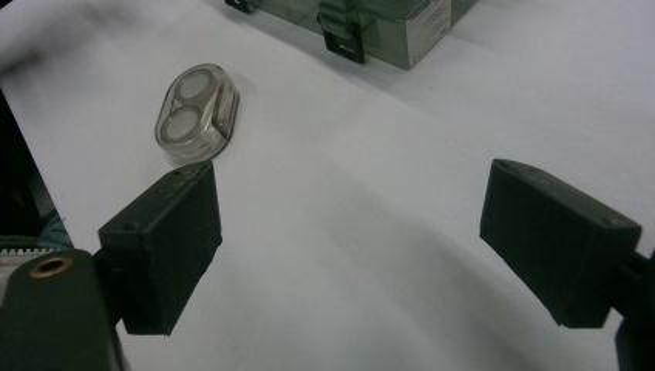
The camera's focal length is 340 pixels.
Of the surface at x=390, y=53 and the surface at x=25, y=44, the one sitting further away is the surface at x=25, y=44.
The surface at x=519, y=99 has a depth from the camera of 15.3cm.
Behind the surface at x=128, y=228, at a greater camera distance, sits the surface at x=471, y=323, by 4.9cm.
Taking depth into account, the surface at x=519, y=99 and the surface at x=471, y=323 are 10.2cm apart.
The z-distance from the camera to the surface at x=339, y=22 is 17.4cm.
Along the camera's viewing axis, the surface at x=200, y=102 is 19.2cm out.
